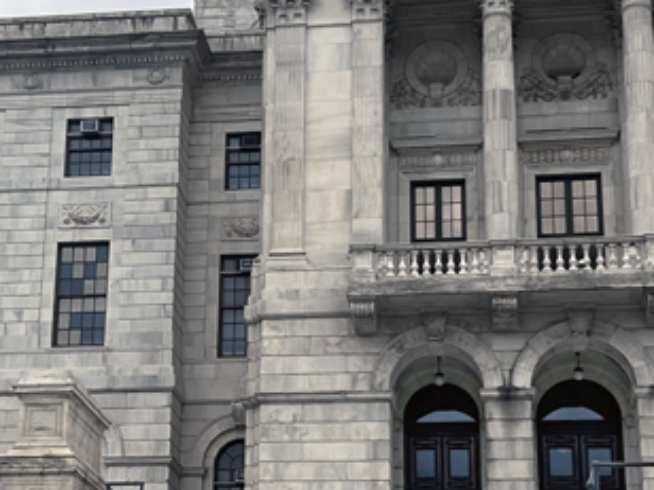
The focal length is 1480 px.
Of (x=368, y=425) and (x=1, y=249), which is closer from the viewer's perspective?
(x=368, y=425)

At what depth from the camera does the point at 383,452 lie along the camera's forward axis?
29.1 metres

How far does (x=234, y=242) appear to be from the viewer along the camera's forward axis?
3706 centimetres

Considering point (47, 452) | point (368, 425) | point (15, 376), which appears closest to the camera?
point (47, 452)

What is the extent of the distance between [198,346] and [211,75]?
7.44m

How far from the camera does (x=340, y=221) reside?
31.1 metres

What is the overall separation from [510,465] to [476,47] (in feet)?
34.1

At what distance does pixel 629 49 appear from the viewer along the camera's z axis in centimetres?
3171

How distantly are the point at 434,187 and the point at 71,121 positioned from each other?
33.0 ft

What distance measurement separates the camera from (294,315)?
30382mm

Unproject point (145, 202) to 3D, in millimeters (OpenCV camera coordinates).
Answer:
(-4513, -1059, 36613)

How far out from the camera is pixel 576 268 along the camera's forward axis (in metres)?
29.9

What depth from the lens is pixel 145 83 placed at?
3778cm

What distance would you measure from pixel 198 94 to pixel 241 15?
238 inches

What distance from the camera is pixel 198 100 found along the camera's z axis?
1525 inches

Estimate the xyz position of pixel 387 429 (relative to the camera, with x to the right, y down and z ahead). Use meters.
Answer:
(1.20, 3.67, 29.29)

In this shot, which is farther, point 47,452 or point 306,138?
point 306,138

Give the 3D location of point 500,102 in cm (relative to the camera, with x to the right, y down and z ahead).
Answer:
(364, -299, 3160)

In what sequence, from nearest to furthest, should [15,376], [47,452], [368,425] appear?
[47,452]
[368,425]
[15,376]

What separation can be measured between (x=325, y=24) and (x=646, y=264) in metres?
8.86

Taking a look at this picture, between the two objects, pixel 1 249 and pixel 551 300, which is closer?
pixel 551 300

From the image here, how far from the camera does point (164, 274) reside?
117 feet

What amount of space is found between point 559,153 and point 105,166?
11.5m
